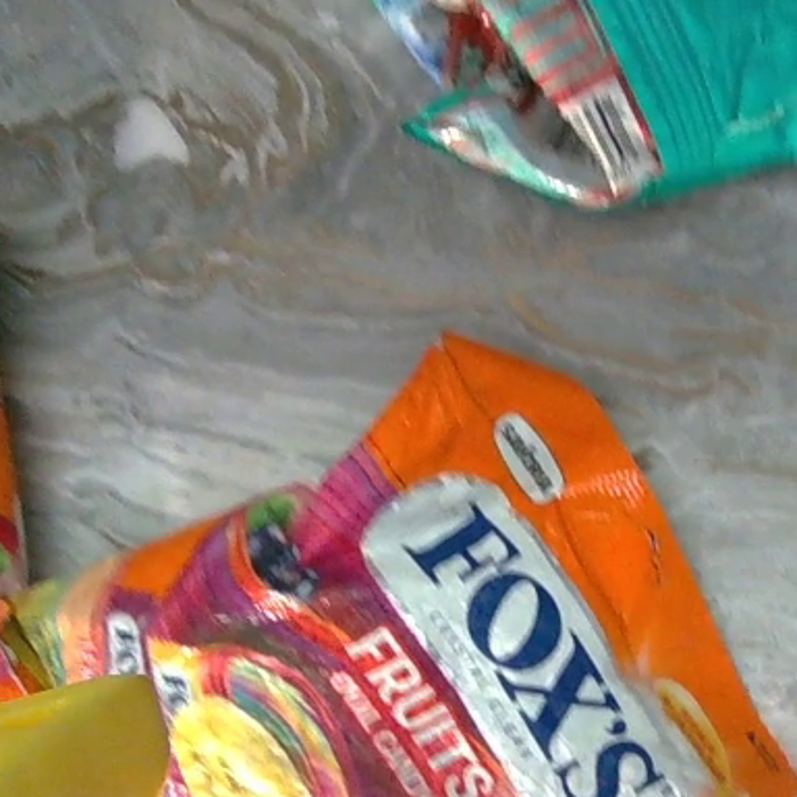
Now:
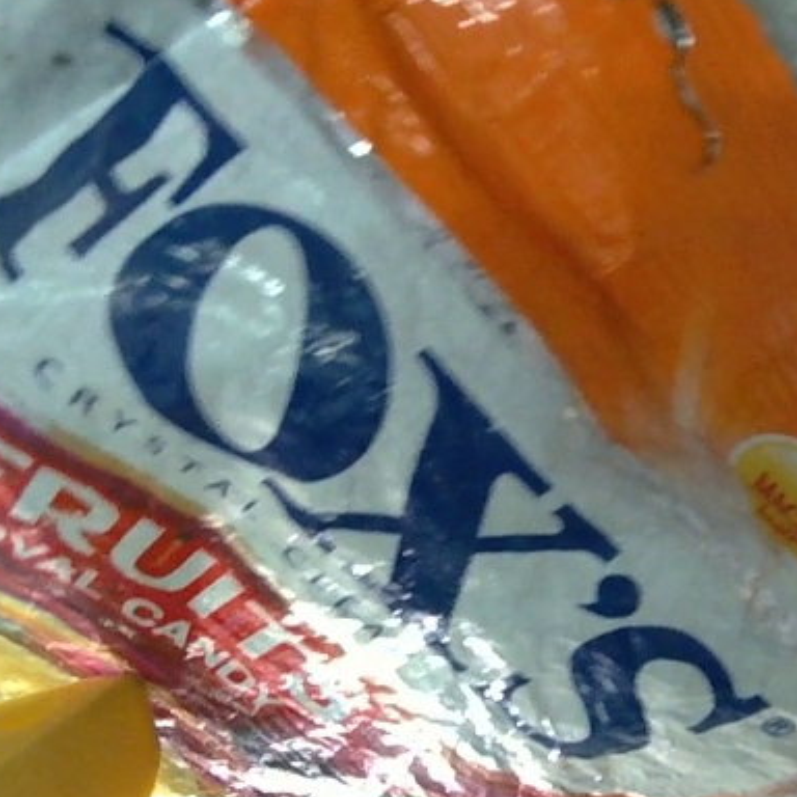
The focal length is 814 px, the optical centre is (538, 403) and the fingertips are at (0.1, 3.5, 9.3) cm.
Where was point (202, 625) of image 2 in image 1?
[411, 750]
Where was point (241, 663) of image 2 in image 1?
[422, 773]
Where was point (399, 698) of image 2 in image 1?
[510, 781]
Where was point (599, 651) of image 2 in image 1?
[608, 751]
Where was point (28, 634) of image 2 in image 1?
[301, 752]
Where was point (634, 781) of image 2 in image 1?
out of view
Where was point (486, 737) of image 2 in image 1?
out of view
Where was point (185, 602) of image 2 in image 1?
[412, 735]
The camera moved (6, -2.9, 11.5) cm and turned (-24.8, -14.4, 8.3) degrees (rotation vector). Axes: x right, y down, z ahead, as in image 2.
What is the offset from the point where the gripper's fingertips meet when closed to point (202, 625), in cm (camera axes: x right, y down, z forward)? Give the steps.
Same point in image 1: (411, 750)
Lens distortion: small
With the camera's turn undone = (411, 750) rotated by (24.8, 14.4, -8.3) degrees = (644, 377)
Disparity in x = 644 - 202 = 442 px
Pixels from centre = 644 - 538 = 106 px
Depth = (focal length * move right - pixels from centre * move ahead) / disparity = (814 * 6 - 106 * 11.5) / 442 = (4884 - 1219) / 442 = 3665 / 442 = 8.3 cm
Right of the camera = (x - centre x) * depth / focal length = (202 - 538) * 8.3 / 814 = -3.4 cm
Down from the camera = (y - centre y) * depth / focal length = (625 - 403) * 8.3 / 814 = 2.3 cm
From the fingertips = (right, down, depth) - fingertips = (-3.4, 2.3, 8.3) - (0.1, 3.5, 9.3) = (-3.5, -1.2, -1.0) cm
Between the fingers? maybe
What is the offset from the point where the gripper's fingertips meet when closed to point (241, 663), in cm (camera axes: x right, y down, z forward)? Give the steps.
Same point in image 1: (422, 773)
Lens distortion: small
With the camera's turn undone = (422, 773) rotated by (24.8, 14.4, -8.3) degrees = (657, 395)
Disparity in x = 657 - 241 = 416 px
Pixels from centre = 657 - 538 = 119 px
Depth = (focal length * move right - pixels from centre * move ahead) / disparity = (814 * 6 - 119 * 11.5) / 416 = (4884 - 1368.5) / 416 = 3515.5 / 416 = 8.5 cm
Right of the camera = (x - centre x) * depth / focal length = (241 - 538) * 8.5 / 814 = -3.1 cm
Down from the camera = (y - centre y) * depth / focal length = (663 - 403) * 8.5 / 814 = 2.7 cm
From the fingertips = (right, down, depth) - fingertips = (-3.1, 2.7, 8.5) - (0.1, 3.5, 9.3) = (-3.2, -0.8, -0.8) cm
Between the fingers? maybe
